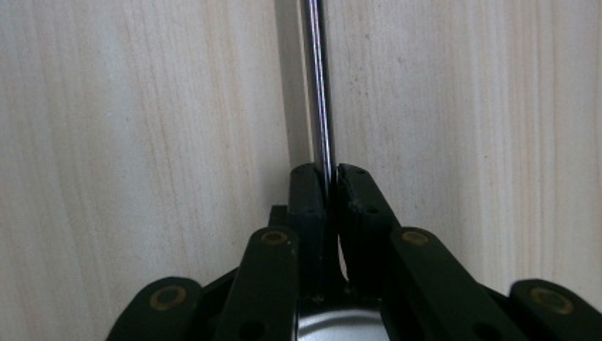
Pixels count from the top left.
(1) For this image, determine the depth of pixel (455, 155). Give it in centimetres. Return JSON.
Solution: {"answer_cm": 12.1}
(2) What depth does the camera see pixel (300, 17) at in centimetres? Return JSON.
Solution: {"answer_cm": 10.6}
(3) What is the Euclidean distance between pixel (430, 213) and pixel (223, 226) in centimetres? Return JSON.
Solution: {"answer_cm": 8.0}
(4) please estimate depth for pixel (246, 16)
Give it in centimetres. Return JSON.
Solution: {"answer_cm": 10.4}
